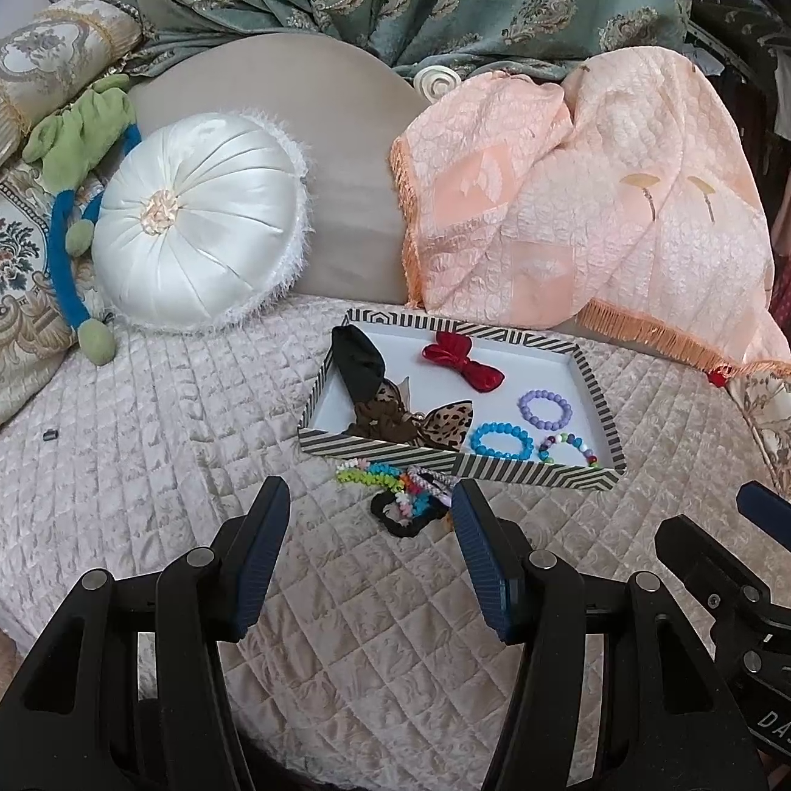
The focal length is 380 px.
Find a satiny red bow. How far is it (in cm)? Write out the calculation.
Location: (452, 347)
Endpoints: (436, 341), (502, 382)
Apparent size = √((502 − 436)² + (382 − 341)²) = 78 px
Physical size ≈ 9.8 cm
Depth = focal length × physical size ÷ apparent size = 380 × 9.8 ÷ 78 = 47.7 cm
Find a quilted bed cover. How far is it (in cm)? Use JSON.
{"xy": [372, 674], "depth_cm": 21.0}
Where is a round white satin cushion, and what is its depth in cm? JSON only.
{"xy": [202, 226], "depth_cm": 44.8}
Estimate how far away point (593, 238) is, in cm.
45.5
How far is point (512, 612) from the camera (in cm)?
6.5
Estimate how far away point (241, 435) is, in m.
0.38
